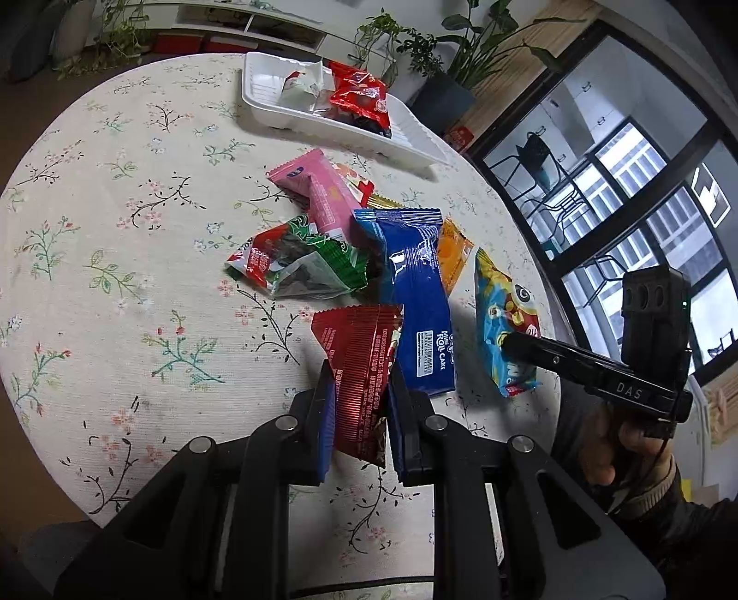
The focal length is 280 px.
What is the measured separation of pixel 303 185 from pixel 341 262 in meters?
0.091

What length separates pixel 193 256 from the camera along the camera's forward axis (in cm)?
16.1

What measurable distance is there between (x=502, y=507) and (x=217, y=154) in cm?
29.3

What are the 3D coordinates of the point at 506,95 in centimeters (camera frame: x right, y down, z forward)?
(153.3, -212.1, 216.2)

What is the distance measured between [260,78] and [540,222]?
10.940ft

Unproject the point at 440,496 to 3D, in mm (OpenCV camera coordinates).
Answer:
(19, 48, 55)

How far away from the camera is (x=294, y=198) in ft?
0.766

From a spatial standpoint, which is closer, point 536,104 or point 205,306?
point 205,306

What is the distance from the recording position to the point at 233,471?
6.3cm

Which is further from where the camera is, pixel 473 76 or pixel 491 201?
pixel 473 76

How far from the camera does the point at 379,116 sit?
12.99 inches

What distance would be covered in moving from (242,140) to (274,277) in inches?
6.41

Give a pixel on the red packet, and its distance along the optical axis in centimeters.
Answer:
(360, 356), 11.4 centimeters

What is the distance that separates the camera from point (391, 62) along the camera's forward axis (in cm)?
179.9

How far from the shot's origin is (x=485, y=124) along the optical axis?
248.1 centimetres

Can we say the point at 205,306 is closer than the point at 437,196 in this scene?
Yes

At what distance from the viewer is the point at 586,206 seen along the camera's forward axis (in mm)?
2443

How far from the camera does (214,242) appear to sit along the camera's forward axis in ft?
0.571
